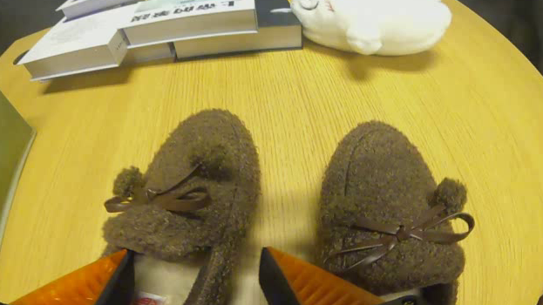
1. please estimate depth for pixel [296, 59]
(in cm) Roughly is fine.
32
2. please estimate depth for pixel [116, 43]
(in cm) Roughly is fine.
27
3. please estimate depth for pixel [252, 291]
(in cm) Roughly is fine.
18
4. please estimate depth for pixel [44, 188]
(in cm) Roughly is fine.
23
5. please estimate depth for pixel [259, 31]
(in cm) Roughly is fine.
31
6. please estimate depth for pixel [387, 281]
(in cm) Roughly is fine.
12
